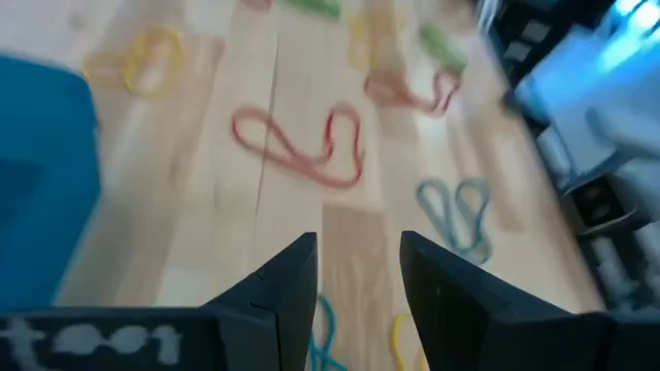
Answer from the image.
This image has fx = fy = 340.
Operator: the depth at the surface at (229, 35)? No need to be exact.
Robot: Roughly 29 centimeters.
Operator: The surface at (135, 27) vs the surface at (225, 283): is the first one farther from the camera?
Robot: Yes.
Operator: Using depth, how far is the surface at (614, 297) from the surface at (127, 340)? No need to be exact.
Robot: I'd say 35 centimeters.
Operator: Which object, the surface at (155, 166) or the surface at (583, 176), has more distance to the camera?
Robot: It's the surface at (583, 176).
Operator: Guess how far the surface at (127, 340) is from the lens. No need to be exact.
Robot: Somewhere near 4 centimeters.
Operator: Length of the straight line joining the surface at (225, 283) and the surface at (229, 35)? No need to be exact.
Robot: I'd say 22 centimeters.
